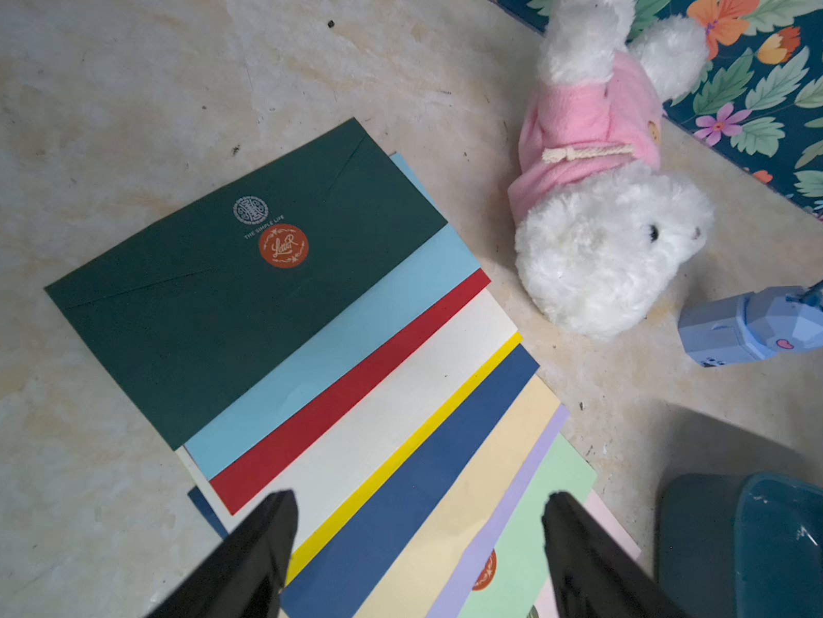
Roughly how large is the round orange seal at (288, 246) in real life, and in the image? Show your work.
Physical size ≈ 3.2 cm
Opposite edges: (259, 246), (308, 246)
Size in pixels = 308 - 259 = 49 px
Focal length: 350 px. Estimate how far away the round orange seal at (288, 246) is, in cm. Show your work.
Distance from the camera = focal length * physical size / size in pixels = 350 * 3.2 / 49 = 22.9 cm
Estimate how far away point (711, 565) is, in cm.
24.2
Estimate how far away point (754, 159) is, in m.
0.509
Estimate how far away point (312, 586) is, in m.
0.197
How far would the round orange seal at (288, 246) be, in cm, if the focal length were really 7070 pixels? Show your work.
Distance from the camera = focal length * physical size / size in pixels = 7070 * 3.2 / 49 = 461.7 cm
